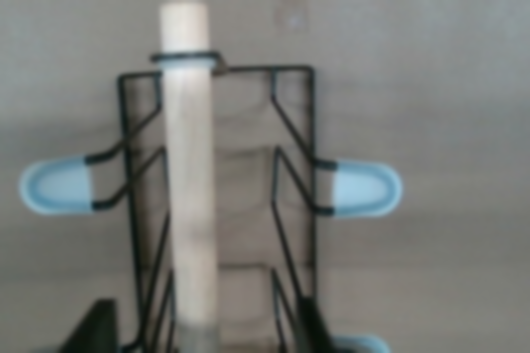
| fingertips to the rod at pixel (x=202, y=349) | 31 mm |
